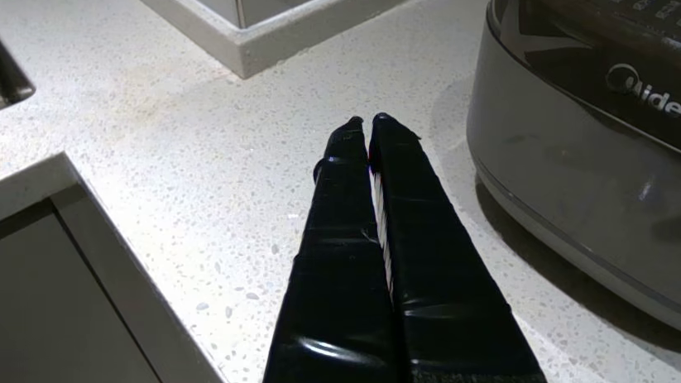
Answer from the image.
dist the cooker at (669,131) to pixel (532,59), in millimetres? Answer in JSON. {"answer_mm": 72}
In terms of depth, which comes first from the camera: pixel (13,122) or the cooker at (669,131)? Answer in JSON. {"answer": "cooker at (669,131)"}
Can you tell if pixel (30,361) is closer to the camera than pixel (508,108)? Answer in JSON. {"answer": false}
